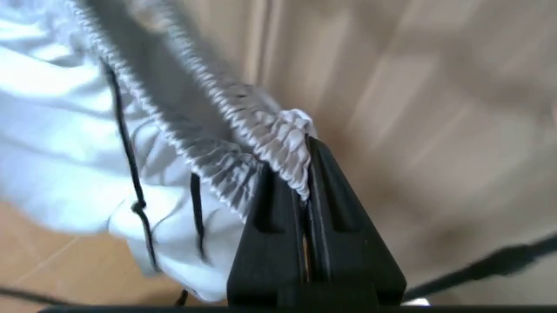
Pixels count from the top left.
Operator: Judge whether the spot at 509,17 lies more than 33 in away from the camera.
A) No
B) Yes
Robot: A) No
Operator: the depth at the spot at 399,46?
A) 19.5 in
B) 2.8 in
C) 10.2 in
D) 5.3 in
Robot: A) 19.5 in
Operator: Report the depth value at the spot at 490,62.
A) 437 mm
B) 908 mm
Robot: A) 437 mm
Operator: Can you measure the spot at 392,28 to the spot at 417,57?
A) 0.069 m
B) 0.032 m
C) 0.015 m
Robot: A) 0.069 m
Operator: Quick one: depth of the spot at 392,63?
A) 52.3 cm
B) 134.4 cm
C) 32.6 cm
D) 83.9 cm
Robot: A) 52.3 cm
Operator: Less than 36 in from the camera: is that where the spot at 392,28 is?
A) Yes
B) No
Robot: A) Yes
